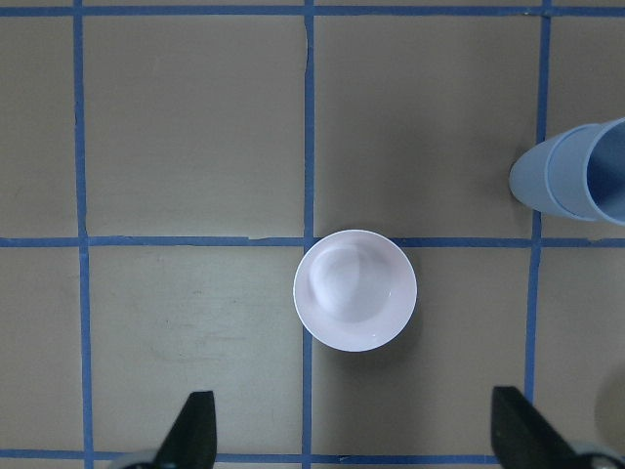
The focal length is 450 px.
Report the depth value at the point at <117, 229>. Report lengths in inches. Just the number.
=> 18.9
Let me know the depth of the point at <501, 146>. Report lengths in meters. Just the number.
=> 0.472
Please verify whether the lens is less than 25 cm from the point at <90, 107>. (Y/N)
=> N.
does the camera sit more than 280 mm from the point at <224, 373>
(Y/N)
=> Y.
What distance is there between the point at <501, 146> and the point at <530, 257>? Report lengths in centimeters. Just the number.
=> 12.2
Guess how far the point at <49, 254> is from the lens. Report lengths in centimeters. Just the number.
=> 48.4
